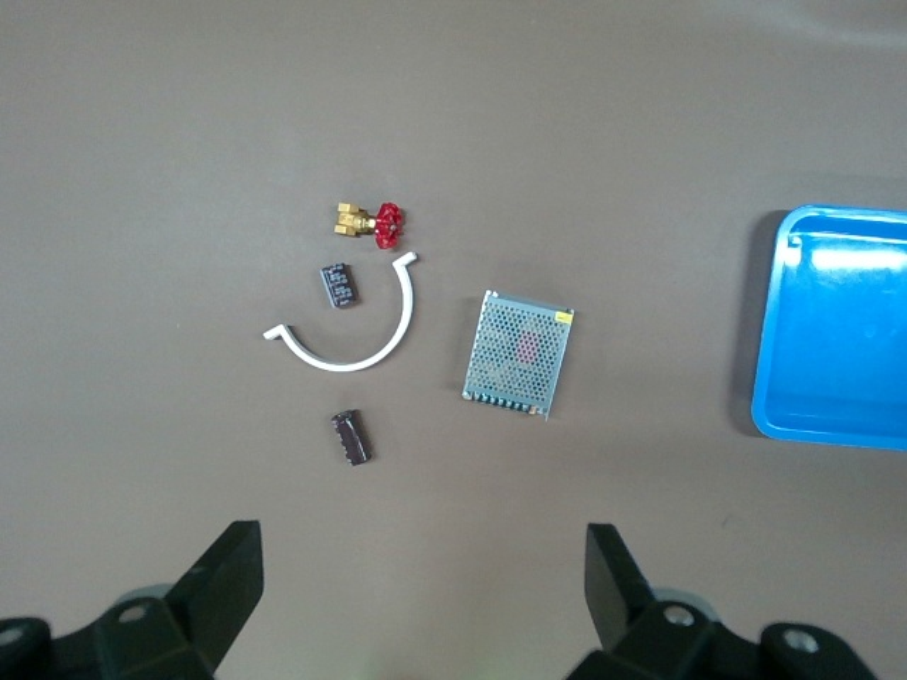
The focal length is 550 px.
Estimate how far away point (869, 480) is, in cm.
65.3
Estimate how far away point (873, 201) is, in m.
0.621
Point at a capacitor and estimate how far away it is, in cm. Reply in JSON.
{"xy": [352, 437], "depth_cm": 64.5}
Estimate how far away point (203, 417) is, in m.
0.669
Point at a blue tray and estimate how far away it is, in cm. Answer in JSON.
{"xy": [836, 326], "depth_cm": 63.3}
